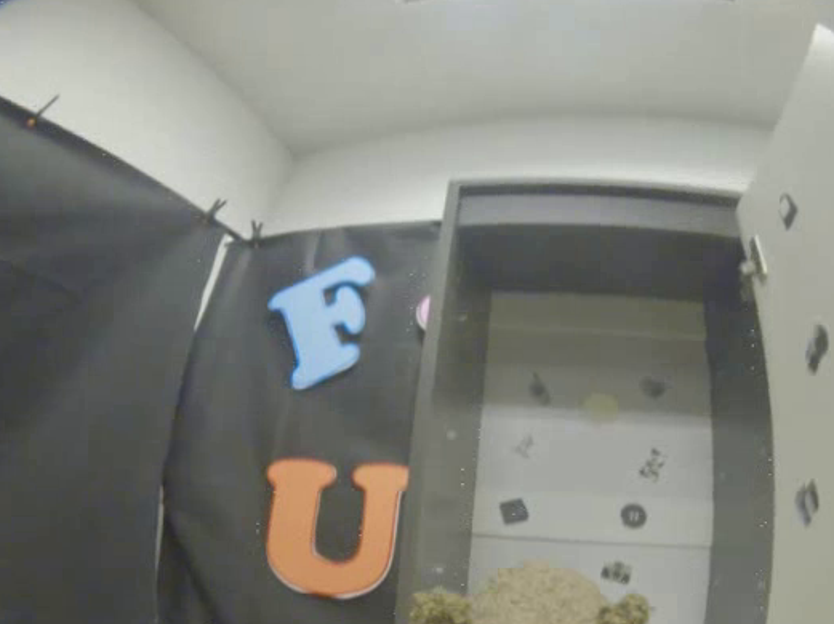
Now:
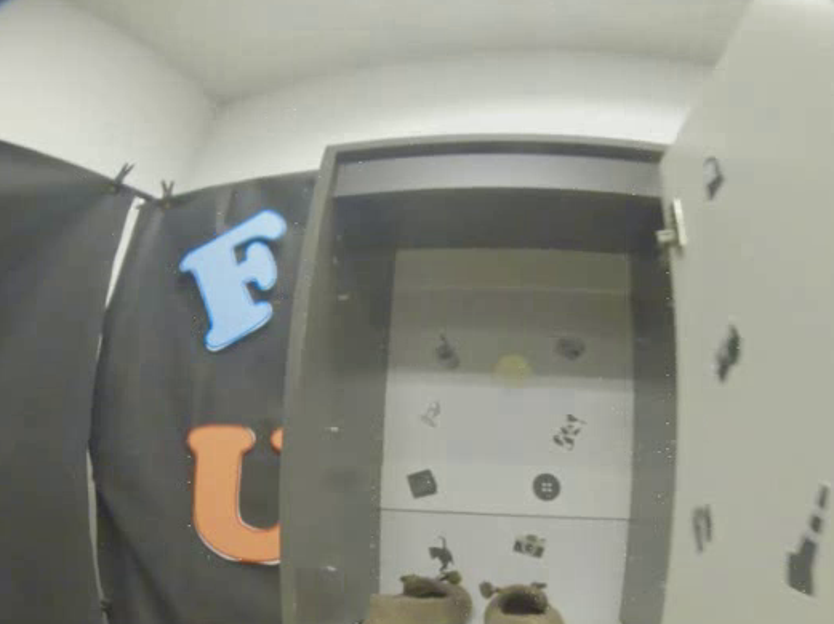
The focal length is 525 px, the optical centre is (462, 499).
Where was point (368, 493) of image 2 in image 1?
[462, 519]
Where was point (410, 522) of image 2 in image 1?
[501, 548]
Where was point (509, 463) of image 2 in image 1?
[598, 493]
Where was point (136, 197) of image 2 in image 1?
[226, 234]
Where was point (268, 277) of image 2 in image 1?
[356, 321]
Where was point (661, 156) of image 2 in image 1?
[738, 201]
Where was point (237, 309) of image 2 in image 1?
[325, 350]
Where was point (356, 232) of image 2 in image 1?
[473, 262]
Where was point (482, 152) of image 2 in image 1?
[584, 197]
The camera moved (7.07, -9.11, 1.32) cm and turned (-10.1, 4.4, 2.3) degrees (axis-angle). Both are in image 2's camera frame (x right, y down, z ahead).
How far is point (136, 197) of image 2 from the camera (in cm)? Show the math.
Match in image 1: (226, 234)
Lens distortion: too large to triangulate
Depth ≈ 94.9 cm
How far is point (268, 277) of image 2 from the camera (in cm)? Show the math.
Match in image 1: (356, 321)
Lens distortion: too large to triangulate
Depth ≈ 97.1 cm
